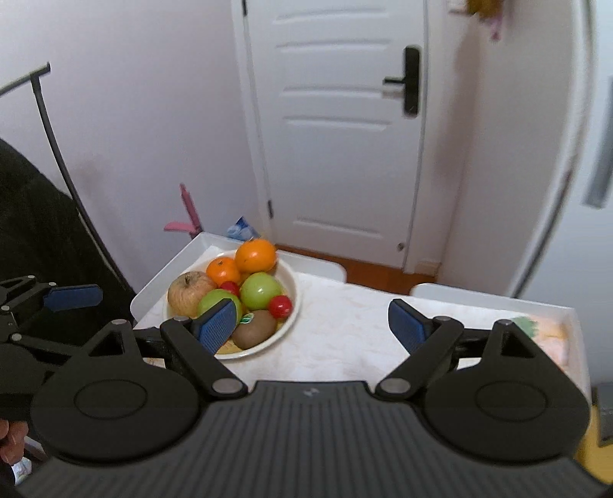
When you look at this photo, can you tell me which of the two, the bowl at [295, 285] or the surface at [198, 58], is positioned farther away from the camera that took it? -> the surface at [198, 58]
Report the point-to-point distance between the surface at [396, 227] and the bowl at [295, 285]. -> 105.8 cm
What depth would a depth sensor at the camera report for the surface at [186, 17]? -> 74.9 cm
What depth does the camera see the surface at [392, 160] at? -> 115.2 cm
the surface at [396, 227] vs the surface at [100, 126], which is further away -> the surface at [396, 227]
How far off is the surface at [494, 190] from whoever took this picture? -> 58.1 cm
